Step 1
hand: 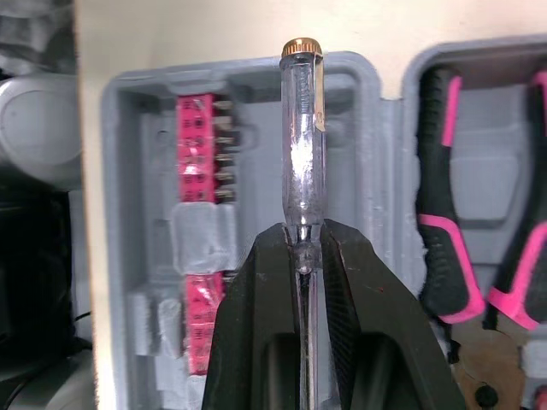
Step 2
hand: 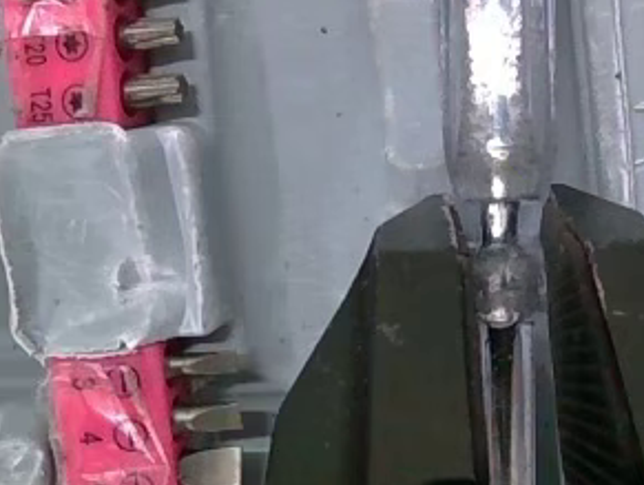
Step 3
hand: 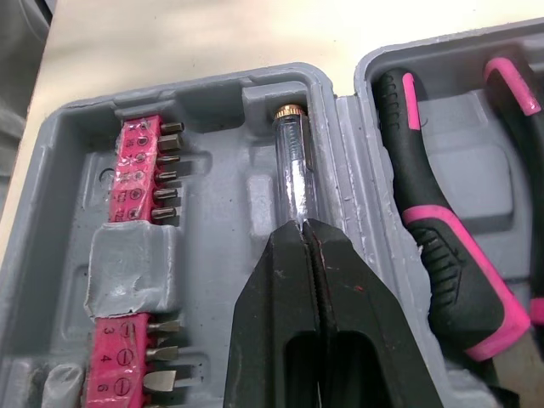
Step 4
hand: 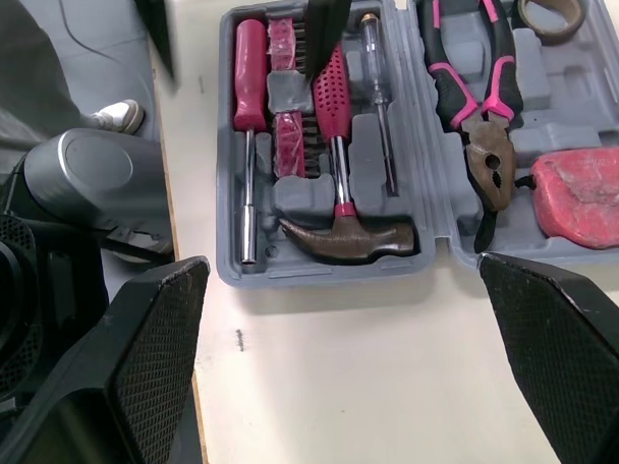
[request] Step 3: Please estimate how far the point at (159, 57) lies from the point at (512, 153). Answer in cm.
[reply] That's roughly 15.9 cm.
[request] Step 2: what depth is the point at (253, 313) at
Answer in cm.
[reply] Around 12.7 cm.
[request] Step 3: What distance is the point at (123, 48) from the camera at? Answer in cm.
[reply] 17.3 cm from the camera.
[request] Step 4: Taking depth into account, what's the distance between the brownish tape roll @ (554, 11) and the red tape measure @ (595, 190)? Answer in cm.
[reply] It's about 13.5 cm.
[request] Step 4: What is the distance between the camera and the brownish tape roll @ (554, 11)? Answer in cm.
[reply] 26.1 cm from the camera.
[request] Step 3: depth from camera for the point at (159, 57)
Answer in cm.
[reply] Depth: 16.5 cm.
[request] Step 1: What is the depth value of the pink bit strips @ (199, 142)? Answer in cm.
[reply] That's 14.5 cm.
